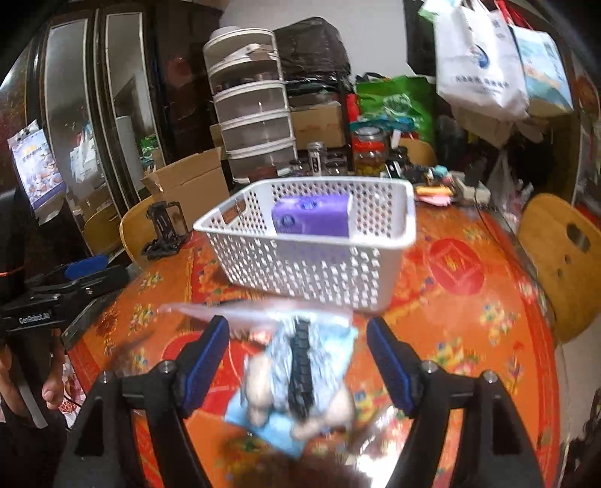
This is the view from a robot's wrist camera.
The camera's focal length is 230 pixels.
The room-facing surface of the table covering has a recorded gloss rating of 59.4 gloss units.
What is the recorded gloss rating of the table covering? The recorded gloss rating of the table covering is 59.4 gloss units.
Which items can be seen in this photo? A basket, a purple pack, a plush toy, a drawer tower, cardboard boxes, jars, shopping bags, chairs and a table are visible.
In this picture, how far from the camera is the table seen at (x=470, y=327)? Approx. 9.4 inches
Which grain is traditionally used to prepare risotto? Short-grain rice, such as Arborio
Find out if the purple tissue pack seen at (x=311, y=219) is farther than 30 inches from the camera No
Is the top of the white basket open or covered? Open
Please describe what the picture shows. The picture shows a robotic gripper's view of a cluttered table with an orange patterned covering, on which a plush toy lies in front of a white plastic basket.
